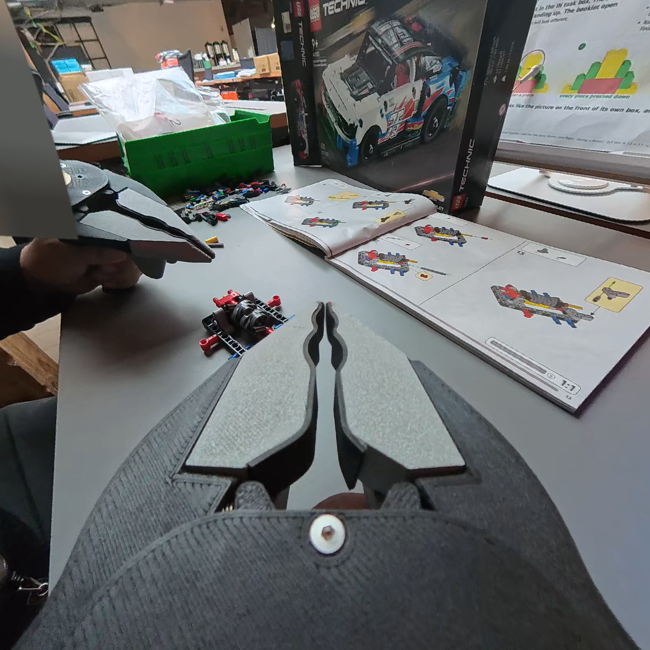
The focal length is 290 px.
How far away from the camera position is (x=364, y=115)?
0.49 meters

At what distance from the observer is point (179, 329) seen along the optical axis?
285mm

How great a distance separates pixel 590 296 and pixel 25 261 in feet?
1.73

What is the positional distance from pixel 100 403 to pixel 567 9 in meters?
0.64

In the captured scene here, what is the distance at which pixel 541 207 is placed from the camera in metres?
0.42

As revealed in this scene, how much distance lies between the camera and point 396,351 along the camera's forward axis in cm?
10.1

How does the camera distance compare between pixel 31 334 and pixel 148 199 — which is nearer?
pixel 148 199

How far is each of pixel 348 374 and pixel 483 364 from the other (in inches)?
6.82

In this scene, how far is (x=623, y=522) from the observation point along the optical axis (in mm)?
140

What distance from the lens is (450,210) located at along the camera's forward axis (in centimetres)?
40.9

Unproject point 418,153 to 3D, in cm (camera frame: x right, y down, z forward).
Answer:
(13.3, -24.2, 42.1)

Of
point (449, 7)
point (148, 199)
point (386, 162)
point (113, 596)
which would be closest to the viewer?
point (113, 596)

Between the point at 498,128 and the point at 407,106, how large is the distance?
0.12 metres

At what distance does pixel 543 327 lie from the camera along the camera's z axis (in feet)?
0.77

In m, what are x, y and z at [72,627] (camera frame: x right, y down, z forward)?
(-0.036, 0.044, 0.042)

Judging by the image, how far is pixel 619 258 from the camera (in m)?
0.30

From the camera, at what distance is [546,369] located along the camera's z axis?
0.675 feet

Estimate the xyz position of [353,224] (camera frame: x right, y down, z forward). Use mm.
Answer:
(39, -134, 394)

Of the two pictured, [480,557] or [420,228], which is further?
[420,228]

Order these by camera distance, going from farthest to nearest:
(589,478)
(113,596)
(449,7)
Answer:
(449,7), (589,478), (113,596)

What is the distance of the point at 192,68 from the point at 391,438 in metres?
3.83

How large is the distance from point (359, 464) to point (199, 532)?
0.04m

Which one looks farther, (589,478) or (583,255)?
(583,255)
